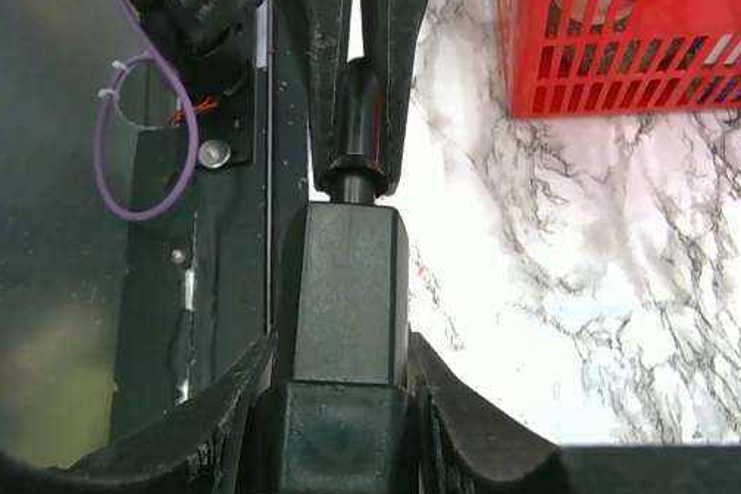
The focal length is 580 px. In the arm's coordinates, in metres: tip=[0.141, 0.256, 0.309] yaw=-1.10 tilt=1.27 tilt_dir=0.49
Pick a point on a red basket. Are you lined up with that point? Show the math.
Red basket: at (631, 11)
Spot straight below the gripper: (342, 347)
Gap right in the image ≈ 0.170 m
Gap up in the image ≈ 0.257 m
Image right, in the arm's axes = (cos(yaw), sin(yaw)) = (cos(-1.10), sin(-1.10)) = (0.454, -0.891)
Image up, in the arm's axes = (-sin(yaw), cos(yaw)) = (0.891, 0.454)
Move = gap right × image right + gap up × image up = 0.170 × (0.454, -0.891) + 0.257 × (0.891, 0.454) = (0.306, -0.035) m
New position = tip + move = (0.141, 0.256) + (0.306, -0.035) = (0.447, 0.221) m
Length of the move = √(0.306² + (-0.035)²) = 0.308 m
Lined up (within 0.02 m)? 0.308 ≥ 0.02, so no
